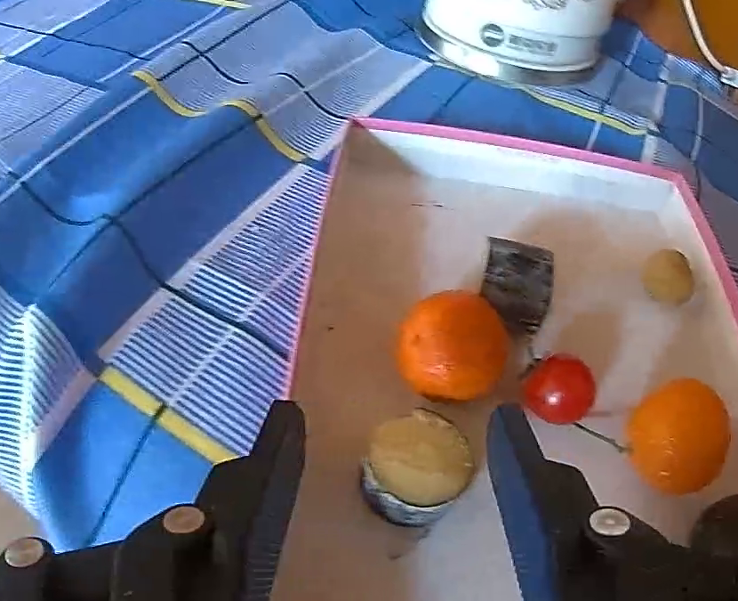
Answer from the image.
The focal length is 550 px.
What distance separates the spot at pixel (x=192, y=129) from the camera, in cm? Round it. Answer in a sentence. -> From the lens, the spot at pixel (x=192, y=129) is about 27 centimeters away.
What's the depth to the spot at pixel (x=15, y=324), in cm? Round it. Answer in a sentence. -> The camera is separated from the spot at pixel (x=15, y=324) by 19 centimeters.
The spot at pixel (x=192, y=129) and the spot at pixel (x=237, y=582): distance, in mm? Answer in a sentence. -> The distance of the spot at pixel (x=192, y=129) from the spot at pixel (x=237, y=582) is about 247 millimeters.
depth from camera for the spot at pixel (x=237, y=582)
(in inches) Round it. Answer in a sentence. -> Relative to the camera, the spot at pixel (x=237, y=582) sits at a depth of 3 inches.
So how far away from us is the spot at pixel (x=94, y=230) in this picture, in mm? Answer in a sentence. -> The distance between the lens and the spot at pixel (x=94, y=230) is 212 millimeters.
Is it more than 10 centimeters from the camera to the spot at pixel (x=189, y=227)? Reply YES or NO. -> YES
